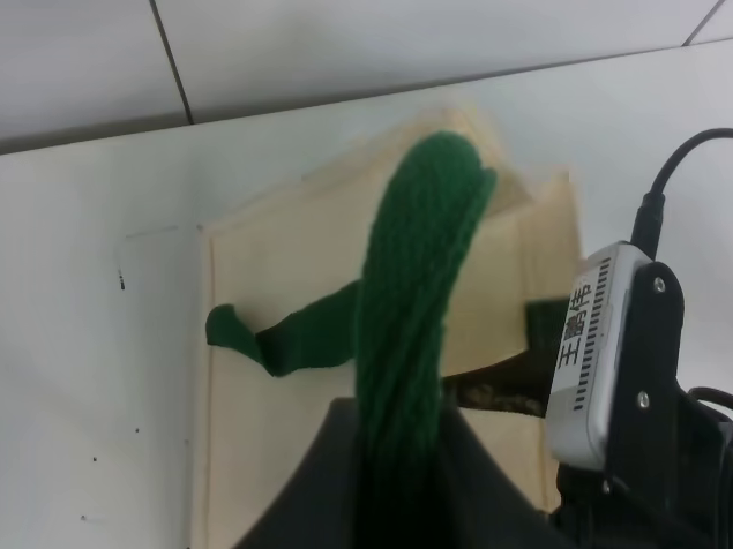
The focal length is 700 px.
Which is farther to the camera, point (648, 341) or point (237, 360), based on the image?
point (237, 360)

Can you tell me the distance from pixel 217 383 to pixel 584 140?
332mm

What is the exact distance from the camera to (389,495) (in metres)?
0.10

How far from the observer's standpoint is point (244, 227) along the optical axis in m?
0.51

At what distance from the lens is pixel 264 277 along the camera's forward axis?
0.49 metres

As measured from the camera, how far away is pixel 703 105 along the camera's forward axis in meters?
0.56

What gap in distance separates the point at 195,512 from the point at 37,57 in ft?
1.00

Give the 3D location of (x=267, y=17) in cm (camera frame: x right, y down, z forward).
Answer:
(-6.3, -16.3, 44.6)

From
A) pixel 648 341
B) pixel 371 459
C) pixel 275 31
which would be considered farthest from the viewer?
pixel 275 31

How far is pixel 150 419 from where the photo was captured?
0.47 m

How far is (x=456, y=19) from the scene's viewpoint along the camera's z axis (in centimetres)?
48.7

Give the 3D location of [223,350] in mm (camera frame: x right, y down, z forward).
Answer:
(-99, 52, 487)

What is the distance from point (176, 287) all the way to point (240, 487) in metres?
0.14

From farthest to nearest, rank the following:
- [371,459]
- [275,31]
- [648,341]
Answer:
[275,31] > [648,341] > [371,459]

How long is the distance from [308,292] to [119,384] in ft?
0.47

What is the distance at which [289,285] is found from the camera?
19.18 inches

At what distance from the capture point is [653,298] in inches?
9.48

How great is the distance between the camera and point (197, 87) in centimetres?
50.3

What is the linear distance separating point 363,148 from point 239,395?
0.20 m

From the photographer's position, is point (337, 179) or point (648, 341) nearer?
point (648, 341)

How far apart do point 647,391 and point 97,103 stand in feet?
1.38

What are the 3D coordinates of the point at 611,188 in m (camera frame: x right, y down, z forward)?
(0.187, -0.066, 0.539)

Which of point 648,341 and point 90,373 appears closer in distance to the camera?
point 648,341
